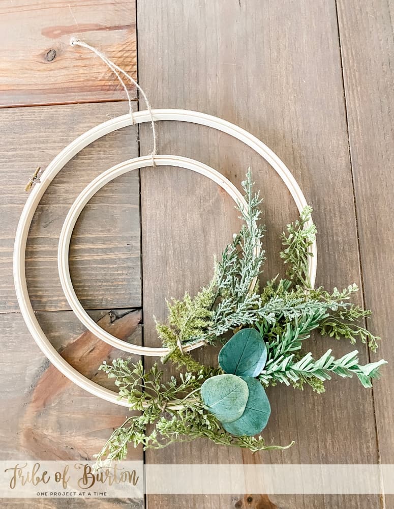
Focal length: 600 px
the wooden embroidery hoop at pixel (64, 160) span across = 28.0 centimeters
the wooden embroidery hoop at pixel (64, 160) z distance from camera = 60.7 centimeters
